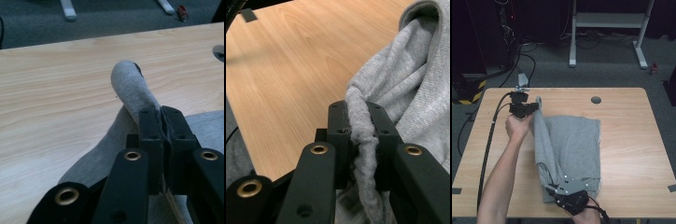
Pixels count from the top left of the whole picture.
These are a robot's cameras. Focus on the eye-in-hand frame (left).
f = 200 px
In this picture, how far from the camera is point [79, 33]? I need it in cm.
130.6 cm.

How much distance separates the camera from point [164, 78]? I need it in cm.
29.9 cm.

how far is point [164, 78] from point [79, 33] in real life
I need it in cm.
113.5 cm.

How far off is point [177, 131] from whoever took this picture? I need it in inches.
3.3 in.

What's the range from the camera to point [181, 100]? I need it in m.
0.279 m.

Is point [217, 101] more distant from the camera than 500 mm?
Nope.

